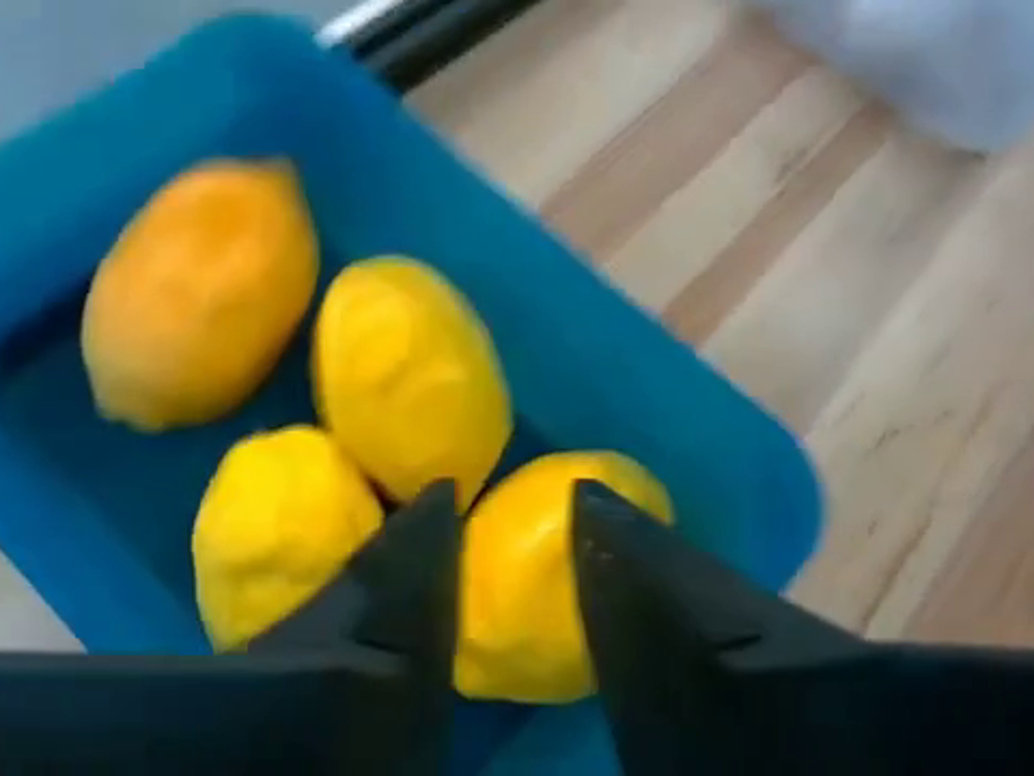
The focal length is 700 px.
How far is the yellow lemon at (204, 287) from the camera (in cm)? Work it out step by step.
True size ≈ 7.7 cm
Endpoints: (122, 419), (282, 163)
Size in pixels = sqrt((282 - 122)^2 + (419 - 163)^2) = 302 px
Distance = focal length * true size / size in pixels = 700 * 7.7 / 302 = 17.8 cm
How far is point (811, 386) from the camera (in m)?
0.231
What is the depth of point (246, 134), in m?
0.192
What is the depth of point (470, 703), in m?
0.179
